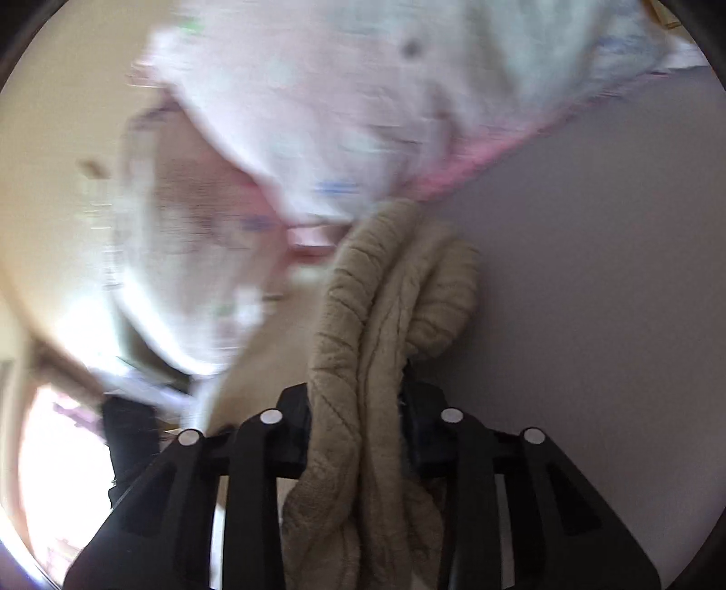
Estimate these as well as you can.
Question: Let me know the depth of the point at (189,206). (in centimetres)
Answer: Approximately 26.2 centimetres.

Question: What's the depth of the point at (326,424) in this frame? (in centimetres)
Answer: 7.6 centimetres, roughly.

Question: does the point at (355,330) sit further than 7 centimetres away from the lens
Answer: yes

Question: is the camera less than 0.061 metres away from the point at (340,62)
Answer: no

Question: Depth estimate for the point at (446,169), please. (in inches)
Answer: About 7.4 inches.

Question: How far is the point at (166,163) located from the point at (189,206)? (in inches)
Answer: ~2.5 inches

